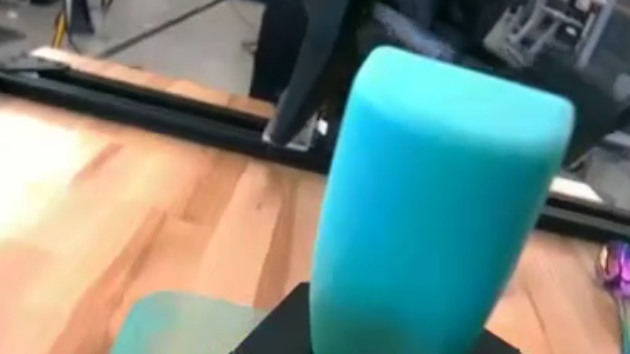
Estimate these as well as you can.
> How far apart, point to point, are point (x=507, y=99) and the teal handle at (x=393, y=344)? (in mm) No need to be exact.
approximately 33 mm
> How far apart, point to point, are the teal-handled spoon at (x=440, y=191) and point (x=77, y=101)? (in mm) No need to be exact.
approximately 574 mm
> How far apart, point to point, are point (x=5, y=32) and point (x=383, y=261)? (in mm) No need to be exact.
approximately 3754 mm
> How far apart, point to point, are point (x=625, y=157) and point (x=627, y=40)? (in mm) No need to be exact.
approximately 561 mm
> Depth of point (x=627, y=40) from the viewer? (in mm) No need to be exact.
approximately 2544 mm
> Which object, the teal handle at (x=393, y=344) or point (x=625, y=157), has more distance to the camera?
point (x=625, y=157)
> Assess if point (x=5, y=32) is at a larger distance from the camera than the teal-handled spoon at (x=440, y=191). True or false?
true
